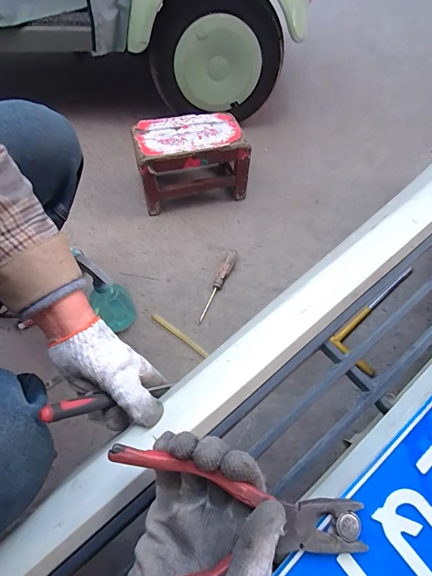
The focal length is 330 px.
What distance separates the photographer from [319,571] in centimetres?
24.4

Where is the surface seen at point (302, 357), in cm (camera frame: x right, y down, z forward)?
(8.9, 7.1, 34.3)

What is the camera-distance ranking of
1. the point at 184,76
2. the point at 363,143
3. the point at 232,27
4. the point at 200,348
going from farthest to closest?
the point at 363,143 → the point at 184,76 → the point at 232,27 → the point at 200,348

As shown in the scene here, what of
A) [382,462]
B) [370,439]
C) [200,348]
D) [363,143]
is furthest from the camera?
[363,143]

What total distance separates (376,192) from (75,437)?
3.235 ft

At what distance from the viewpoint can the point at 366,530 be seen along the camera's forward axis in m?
0.257

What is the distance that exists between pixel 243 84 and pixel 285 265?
61.0cm

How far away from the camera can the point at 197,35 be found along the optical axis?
913mm

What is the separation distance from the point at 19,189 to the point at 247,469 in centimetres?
32.8

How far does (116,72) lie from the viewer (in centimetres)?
107.8

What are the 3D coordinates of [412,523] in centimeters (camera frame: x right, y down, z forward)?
(15.5, 18.6, 26.3)

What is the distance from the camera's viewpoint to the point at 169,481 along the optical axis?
0.263 metres

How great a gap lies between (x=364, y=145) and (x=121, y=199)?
84.0 centimetres

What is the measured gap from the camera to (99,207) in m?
0.942

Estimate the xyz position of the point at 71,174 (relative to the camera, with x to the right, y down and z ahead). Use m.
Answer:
(-0.201, -0.158, 0.463)

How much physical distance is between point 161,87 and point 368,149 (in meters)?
0.713

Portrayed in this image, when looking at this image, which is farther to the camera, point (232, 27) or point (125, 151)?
point (125, 151)

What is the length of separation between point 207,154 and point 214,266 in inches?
10.89

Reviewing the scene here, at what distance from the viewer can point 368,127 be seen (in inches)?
46.78

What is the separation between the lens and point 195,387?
12.94 inches

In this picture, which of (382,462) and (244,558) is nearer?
(244,558)

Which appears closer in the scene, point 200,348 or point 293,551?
point 293,551

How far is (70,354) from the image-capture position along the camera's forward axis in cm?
32.8
